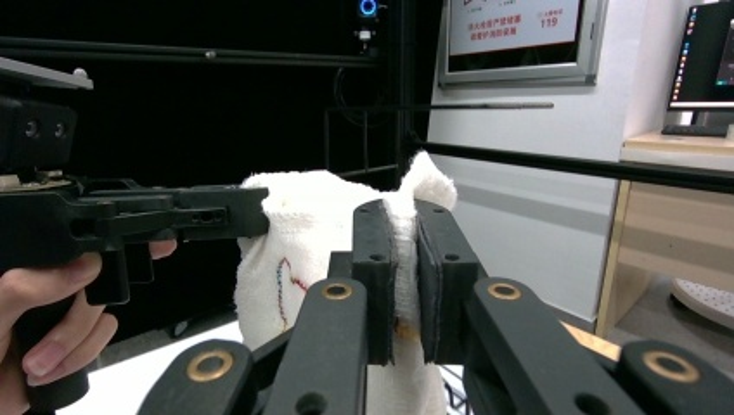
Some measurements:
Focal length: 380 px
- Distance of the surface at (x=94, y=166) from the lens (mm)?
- 1046 millimetres.
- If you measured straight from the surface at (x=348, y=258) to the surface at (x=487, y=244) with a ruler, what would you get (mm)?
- 1661 millimetres.
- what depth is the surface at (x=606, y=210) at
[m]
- 1.267 metres.
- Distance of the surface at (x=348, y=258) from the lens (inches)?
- 3.7 inches.
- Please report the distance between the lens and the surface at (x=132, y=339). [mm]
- 1423 millimetres.
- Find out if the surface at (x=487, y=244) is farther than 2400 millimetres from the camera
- No.
